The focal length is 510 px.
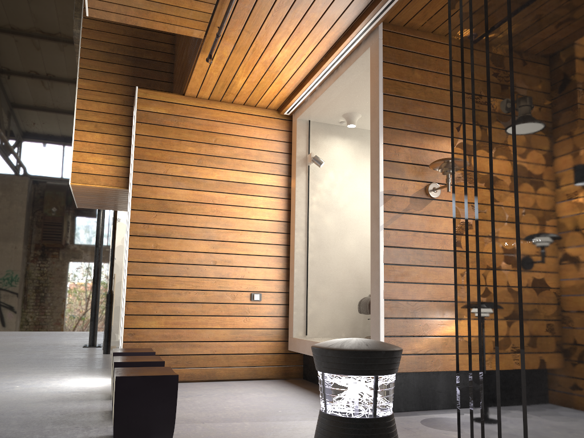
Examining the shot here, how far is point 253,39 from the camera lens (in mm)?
4329

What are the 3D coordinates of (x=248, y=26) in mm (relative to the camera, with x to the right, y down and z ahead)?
(-357, -1784, 4138)

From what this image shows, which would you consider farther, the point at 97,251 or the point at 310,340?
the point at 97,251

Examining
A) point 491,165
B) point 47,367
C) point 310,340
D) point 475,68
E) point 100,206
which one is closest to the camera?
point 491,165

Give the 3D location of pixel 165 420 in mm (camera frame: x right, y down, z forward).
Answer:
(-714, 997, 2855)

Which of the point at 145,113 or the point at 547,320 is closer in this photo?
the point at 547,320

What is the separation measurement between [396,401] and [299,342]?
1549 mm

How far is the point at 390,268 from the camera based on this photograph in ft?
12.5

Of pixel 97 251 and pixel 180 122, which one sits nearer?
pixel 180 122

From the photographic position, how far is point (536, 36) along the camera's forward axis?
1225 mm

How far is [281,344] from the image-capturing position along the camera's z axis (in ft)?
18.3

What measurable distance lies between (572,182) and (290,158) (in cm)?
478

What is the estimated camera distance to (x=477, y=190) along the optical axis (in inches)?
50.4

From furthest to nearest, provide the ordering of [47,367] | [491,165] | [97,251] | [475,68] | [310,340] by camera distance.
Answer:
[97,251], [47,367], [310,340], [475,68], [491,165]

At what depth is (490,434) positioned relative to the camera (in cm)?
121

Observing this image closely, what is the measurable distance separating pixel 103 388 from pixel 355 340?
3998 millimetres

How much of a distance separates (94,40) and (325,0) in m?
3.89

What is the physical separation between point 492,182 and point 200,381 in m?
4.63

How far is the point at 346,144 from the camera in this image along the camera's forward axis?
5.93 m

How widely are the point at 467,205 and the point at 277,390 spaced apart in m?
3.87

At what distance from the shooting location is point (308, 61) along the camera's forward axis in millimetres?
4712

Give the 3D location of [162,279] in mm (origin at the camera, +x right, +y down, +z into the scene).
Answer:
(-1335, 361, 5222)

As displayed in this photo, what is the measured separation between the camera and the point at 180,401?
419 cm
